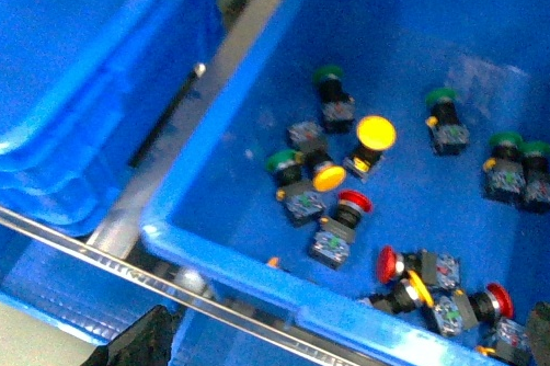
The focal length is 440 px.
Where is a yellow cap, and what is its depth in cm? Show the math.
Location: (375, 130)
Edge pixels: (358, 124), (394, 142)
Apparent size = √((394 − 358)² + (142 − 124)²) = 40 px
Physical size ≈ 3.9 cm
Distance = focal length × physical size / apparent size = 440 × 3.9 / 40 = 42.9 cm
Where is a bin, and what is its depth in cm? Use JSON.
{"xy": [540, 37], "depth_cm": 52.4}
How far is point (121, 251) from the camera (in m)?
0.392
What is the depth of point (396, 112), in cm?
52.1
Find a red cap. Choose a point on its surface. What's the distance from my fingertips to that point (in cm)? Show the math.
Where the fingertips would meet: at (341, 311), depth ≈ 10.2 cm
Red cap: at (496, 289), depth ≈ 41.3 cm
Forward = object depth − fingertip depth = 41.3 − 10.2 = 31.1 cm
Right of the fingertips ≈ 17.5 cm
Down from the fingertips ≈ 4.5 cm
Distance = √(forward² + right² + down²) = √(31.1² + 17.5² + 4.5²) = 36.0 cm
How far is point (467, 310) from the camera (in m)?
0.401
